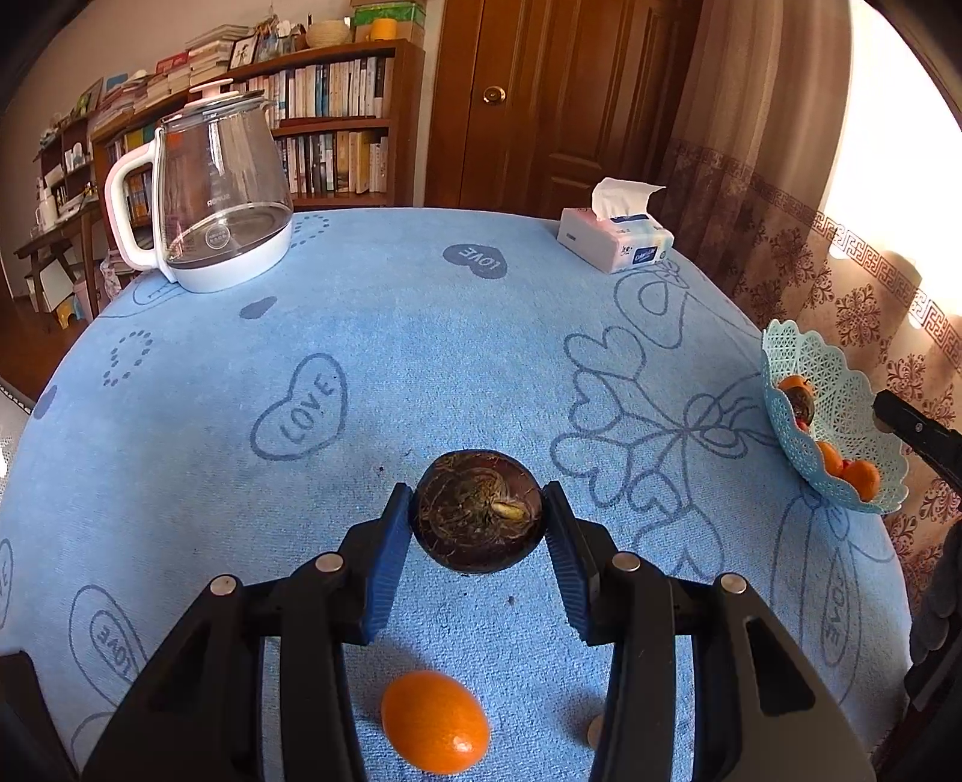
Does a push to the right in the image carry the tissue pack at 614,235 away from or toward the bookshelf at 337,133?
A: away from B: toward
A: away from
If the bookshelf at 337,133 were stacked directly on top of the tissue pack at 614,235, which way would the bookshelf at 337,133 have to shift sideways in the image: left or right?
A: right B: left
A: right
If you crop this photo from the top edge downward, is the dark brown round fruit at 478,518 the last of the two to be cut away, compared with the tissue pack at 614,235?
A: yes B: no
A: yes
